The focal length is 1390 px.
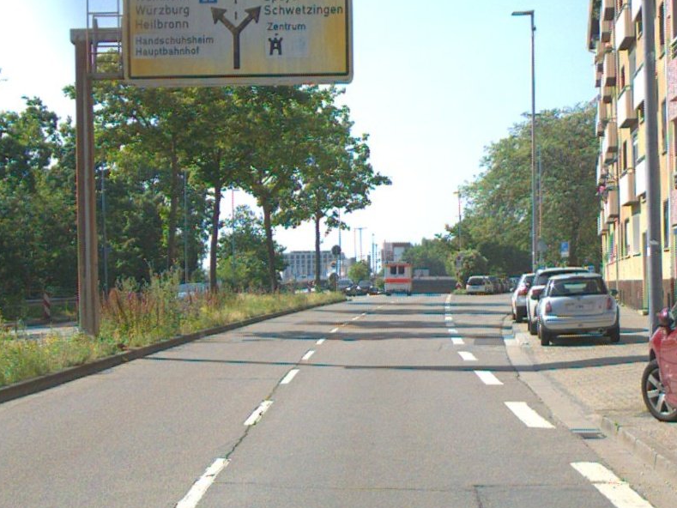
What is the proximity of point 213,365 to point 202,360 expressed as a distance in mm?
1357

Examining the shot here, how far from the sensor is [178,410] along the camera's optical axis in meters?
16.5

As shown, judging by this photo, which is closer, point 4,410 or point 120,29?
point 4,410

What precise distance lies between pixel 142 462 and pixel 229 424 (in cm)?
326

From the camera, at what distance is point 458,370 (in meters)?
23.7

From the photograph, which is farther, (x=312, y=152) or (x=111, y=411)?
(x=312, y=152)

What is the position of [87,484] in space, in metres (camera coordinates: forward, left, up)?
(10.47, 1.90, -1.66)

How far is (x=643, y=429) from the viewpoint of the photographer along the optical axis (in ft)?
42.3

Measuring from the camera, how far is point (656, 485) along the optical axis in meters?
10.4

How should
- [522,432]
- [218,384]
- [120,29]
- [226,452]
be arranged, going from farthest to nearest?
[120,29] > [218,384] > [522,432] > [226,452]

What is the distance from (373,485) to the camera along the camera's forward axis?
10.4 m

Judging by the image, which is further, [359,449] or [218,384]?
[218,384]

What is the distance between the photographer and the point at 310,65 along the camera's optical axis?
2720 centimetres

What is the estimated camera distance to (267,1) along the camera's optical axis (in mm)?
27243

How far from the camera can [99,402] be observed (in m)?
17.6

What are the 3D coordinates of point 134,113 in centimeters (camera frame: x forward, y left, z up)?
(4021, 591, 387)

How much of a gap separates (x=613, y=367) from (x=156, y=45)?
1086cm

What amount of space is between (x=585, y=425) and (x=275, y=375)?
855cm

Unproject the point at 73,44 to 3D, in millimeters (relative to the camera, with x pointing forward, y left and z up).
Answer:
(27966, 5321, 4016)

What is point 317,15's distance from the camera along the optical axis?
27.2 metres

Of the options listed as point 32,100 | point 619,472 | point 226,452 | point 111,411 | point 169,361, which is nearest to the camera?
point 619,472

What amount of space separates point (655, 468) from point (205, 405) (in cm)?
721

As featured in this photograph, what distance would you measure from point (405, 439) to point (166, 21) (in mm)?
15617
